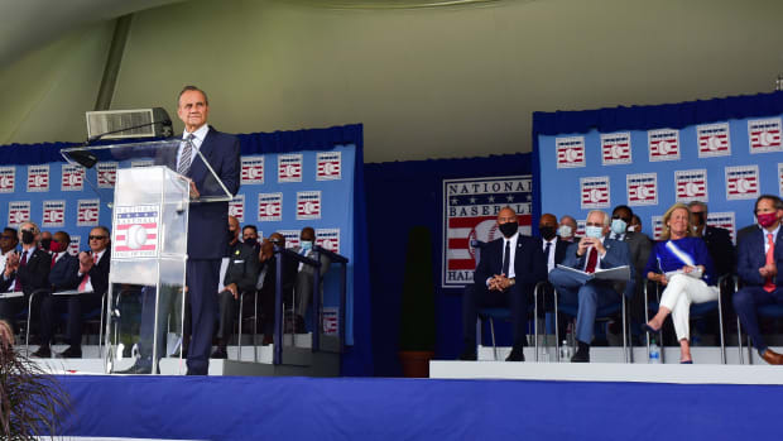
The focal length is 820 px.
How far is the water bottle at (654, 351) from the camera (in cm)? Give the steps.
Opposite edges: (654, 339), (654, 363)
Actual span ≈ 13.9 cm
Span in the image = 363 - 339 = 24 px
Depth = focal length * actual span / span in the image = 820 * 13.9 / 24 = 474.9 cm
